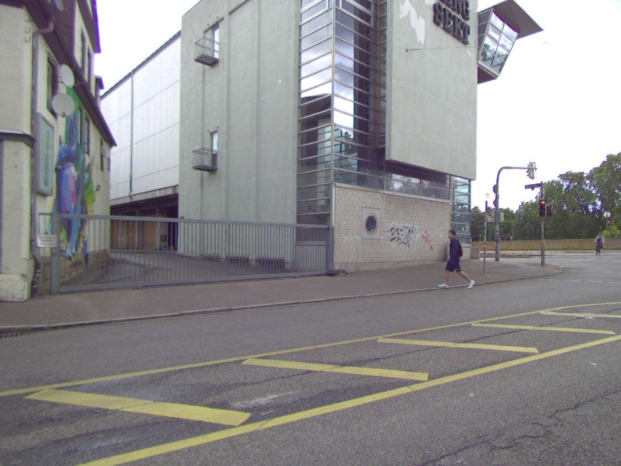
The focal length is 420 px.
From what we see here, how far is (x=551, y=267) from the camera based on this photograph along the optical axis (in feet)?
58.9

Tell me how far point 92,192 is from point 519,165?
26.0 metres

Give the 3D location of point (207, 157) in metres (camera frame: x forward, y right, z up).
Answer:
(25.42, -6.15, 4.33)

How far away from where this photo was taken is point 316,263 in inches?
708

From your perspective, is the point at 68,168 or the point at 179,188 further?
the point at 179,188

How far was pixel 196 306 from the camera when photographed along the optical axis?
945 centimetres

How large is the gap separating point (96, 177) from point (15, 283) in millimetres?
12346

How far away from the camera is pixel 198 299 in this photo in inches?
397

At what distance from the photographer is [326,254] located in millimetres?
17479

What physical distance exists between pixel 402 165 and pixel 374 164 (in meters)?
1.93

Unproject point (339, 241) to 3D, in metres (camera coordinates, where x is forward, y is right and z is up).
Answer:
(17.91, 1.26, -0.38)

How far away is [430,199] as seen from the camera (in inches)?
889

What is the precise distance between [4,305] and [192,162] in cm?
1876

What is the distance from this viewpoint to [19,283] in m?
9.71

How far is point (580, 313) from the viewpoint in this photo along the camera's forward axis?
756 centimetres

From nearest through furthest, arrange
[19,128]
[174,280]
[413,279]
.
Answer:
[19,128] < [174,280] < [413,279]

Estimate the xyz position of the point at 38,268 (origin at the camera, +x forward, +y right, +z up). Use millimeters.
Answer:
(11058, -6916, -861)

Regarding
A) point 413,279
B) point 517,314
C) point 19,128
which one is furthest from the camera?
point 413,279

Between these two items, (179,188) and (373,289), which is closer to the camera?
(373,289)

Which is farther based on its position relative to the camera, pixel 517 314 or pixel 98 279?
pixel 98 279

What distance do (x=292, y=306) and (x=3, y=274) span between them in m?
6.44

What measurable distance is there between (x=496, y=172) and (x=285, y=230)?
48.6 feet

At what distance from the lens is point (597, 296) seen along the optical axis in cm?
949
